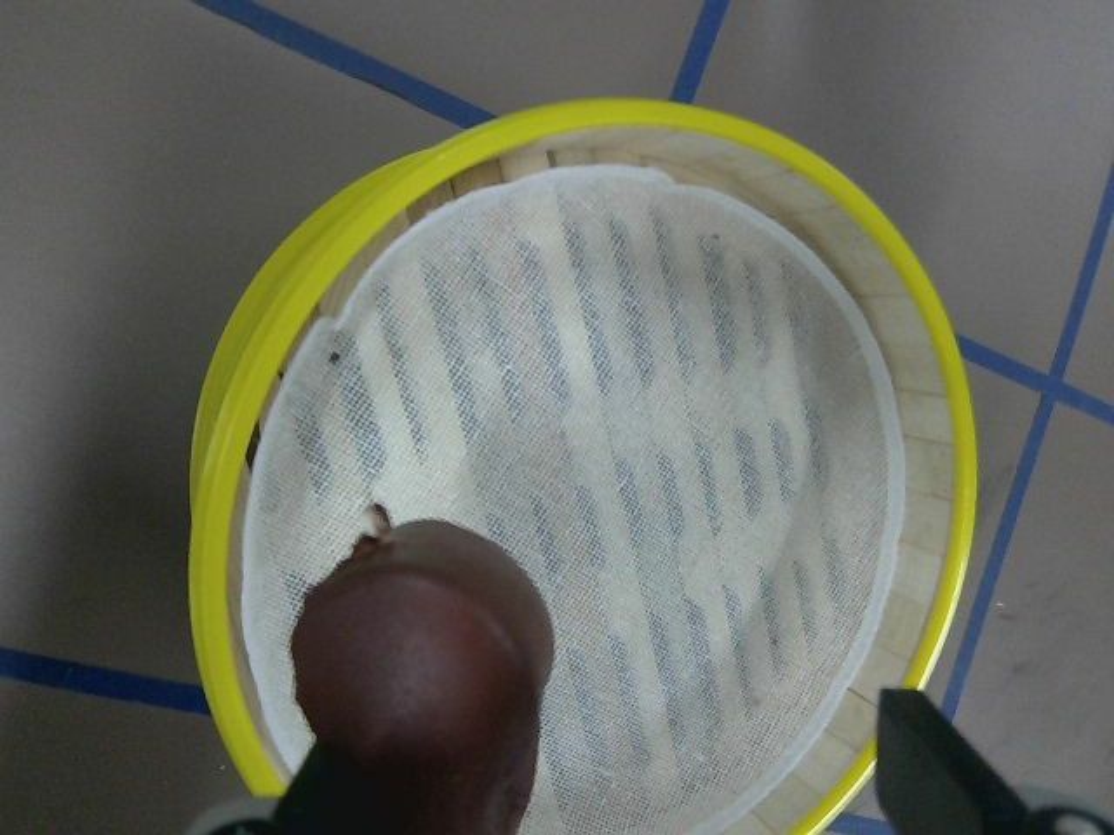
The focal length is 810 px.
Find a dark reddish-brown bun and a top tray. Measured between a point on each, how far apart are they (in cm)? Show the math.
Dark reddish-brown bun: at (422, 651), depth: about 11.5 cm
Top tray: at (949, 407), depth: about 24.3 cm
Gap across the image: about 14.2 cm
Depth gap = 24.3 - 11.5 = 12.8 cm
Total distance = sqrt(gap across the image^2 + depth gap^2) = sqrt(14.2^2 + 12.8^2) = 19.1 cm
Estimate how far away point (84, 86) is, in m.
0.270
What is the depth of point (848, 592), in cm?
27.1
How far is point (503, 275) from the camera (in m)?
0.219
